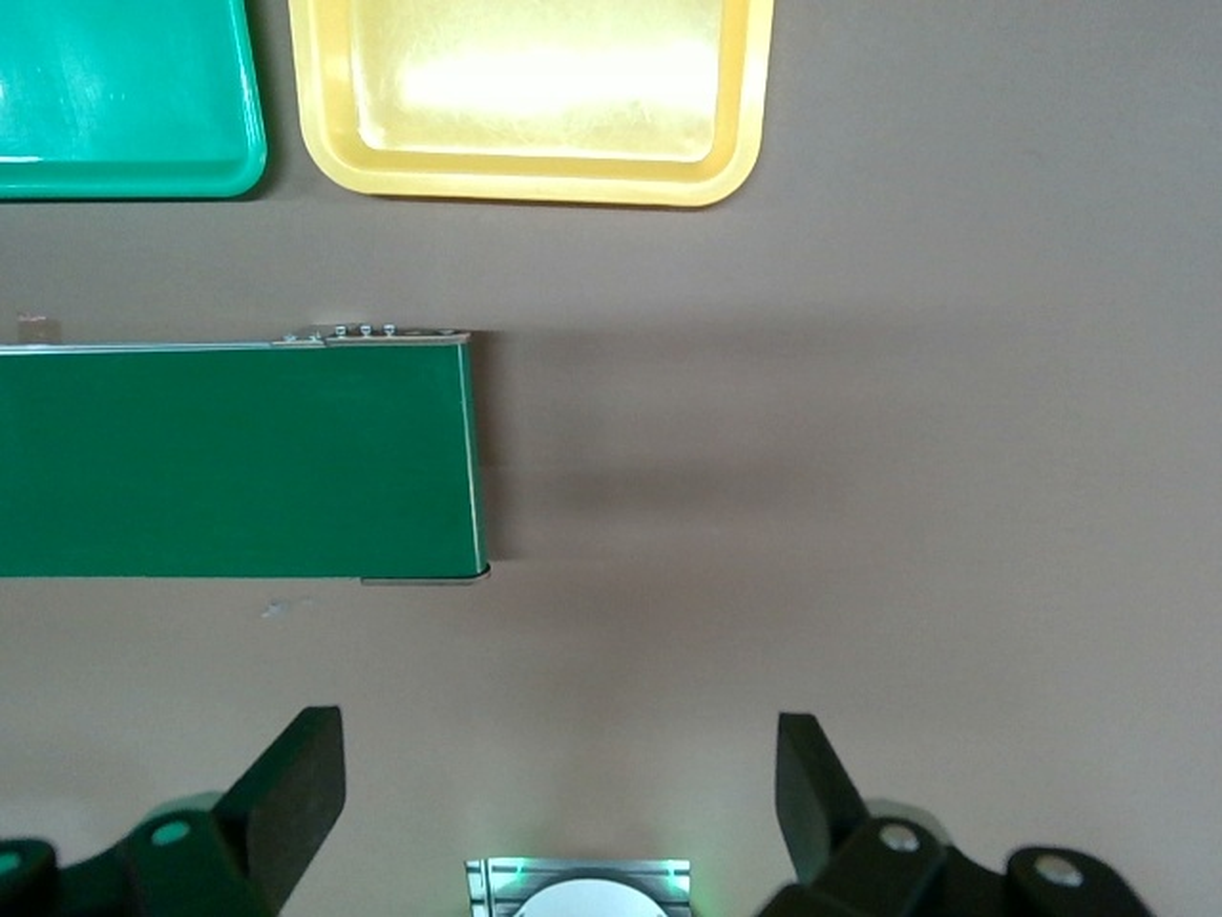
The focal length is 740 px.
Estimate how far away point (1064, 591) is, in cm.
54.0
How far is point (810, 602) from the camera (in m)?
0.550
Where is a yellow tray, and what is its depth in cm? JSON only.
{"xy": [524, 100], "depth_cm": 44.0}
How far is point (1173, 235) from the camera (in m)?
0.454
